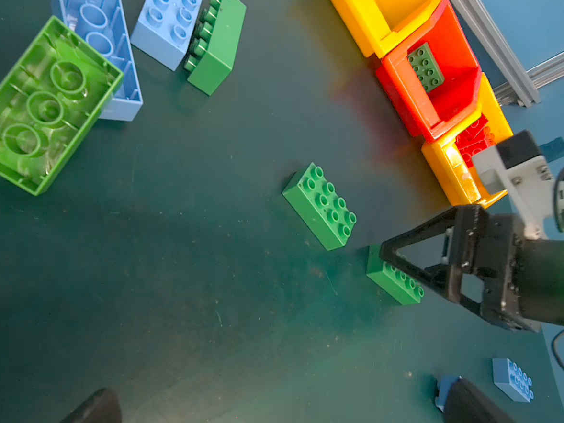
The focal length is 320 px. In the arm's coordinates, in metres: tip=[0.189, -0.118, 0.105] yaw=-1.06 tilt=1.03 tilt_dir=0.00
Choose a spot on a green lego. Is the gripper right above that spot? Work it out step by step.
Green lego: pixel (27, 130)
Spot straight below the gripper: (150, 380)
Error right in the picture ≈ -0.075 m
Error up in the picture ≈ 0.095 m
Picture right, in the arm's axes = (cos(yaw), sin(yaw)) = (cos(-1.06), sin(-1.06)) = (0.489, -0.872)
Picture up, in the arm's axes = (-sin(yaw), cos(yaw)) = (0.872, 0.489)
Move = error right * picture right + error up * picture up = -0.075 * (0.489, -0.872) + 0.095 * (0.872, 0.489) = (0.046, 0.112) m
New position = tip + move = (0.189, -0.118) + (0.046, 0.112) = (0.235, -0.006) m
Distance to move = sqrt(0.046^2 + 0.112^2) = 0.121 m
Lined up (within 0.02 m)? 0.121 >= 0.02, so no
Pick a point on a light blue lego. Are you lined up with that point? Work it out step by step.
Light blue lego: pixel (164, 27)
Spot straight below the gripper: (150, 380)
Error right in the picture ≈ -0.026 m (measured in the arm's xy plane; from this camera angle, the point appears right of the landing spot)
Error up in the picture ≈ 0.190 m
Picture right, in the arm's axes = (cos(yaw), sin(yaw)) = (cos(-1.06), sin(-1.06)) = (0.489, -0.872)
Picture up, in the arm's axes = (-sin(yaw), cos(yaw)) = (0.872, 0.489)
Move = error right * picture right + error up * picture up = -0.026 * (0.489, -0.872) + 0.190 * (0.872, 0.489) = (0.153, 0.116) m
New position = tip + move = (0.189, -0.118) + (0.153, 0.116) = (0.342, -0.002) m
Distance to move = sqrt(0.153^2 + 0.116^2) = 0.192 m
Lined up (within 0.02 m)? 0.192 >= 0.02, so no
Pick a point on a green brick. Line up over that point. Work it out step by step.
Green brick: pixel (215, 38)
Spot straight below the gripper: (150, 380)
Error right in the picture ≈ 0.002 m
Error up in the picture ≈ 0.190 m
Picture right, in the arm's axes = (cos(yaw), sin(yaw)) = (cos(-1.06), sin(-1.06)) = (0.489, -0.872)
Picture up, in the arm's axes = (-sin(yaw), cos(yaw)) = (0.872, 0.489)
Move = error right * picture right + error up * picture up = 0.002 * (0.489, -0.872) + 0.190 * (0.872, 0.489) = (0.167, 0.091) m
New position = tip + move = (0.189, -0.118) + (0.167, 0.091) = (0.356, -0.027) m
Distance to move = sqrt(0.167^2 + 0.091^2) = 0.190 m
Lined up before the move (within 0.02 m)? 0.190 >= 0.02, so no
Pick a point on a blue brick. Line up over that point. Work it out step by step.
Blue brick: pixel (88, 9)
Spot straight below the gripper: (150, 380)
Error right in the picture ≈ -0.066 m
Error up in the picture ≈ 0.171 m
Picture right, in the arm's axes = (cos(yaw), sin(yaw)) = (cos(-1.06), sin(-1.06)) = (0.489, -0.872)
Picture up, in the arm's axes = (-sin(yaw), cos(yaw)) = (0.872, 0.489)
Move = error right * picture right + error up * picture up = -0.066 * (0.489, -0.872) + 0.171 * (0.872, 0.489) = (0.117, 0.141) m
New position = tip + move = (0.189, -0.118) + (0.117, 0.141) = (0.306, 0.023) m
Distance to move = sqrt(0.117^2 + 0.141^2) = 0.183 m
Lined up before the move (within 0.02 m)? 0.183 >= 0.02, so no
